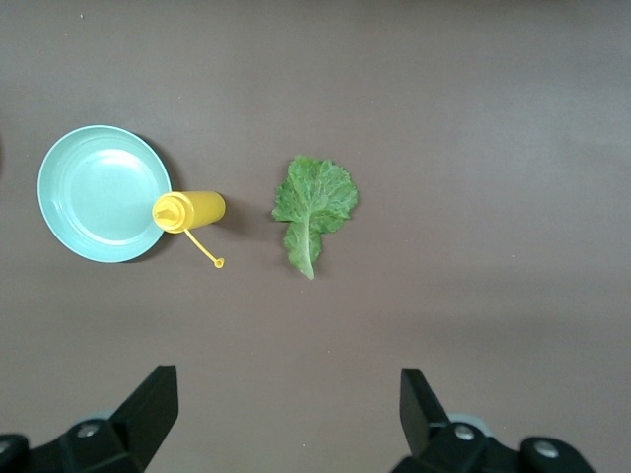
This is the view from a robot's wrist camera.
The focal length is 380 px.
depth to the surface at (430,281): 578 mm.
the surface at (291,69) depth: 541 mm.
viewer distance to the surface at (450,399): 605 mm.
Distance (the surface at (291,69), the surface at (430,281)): 372 mm.
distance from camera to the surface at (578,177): 550 mm.
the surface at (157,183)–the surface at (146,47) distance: 194 mm.
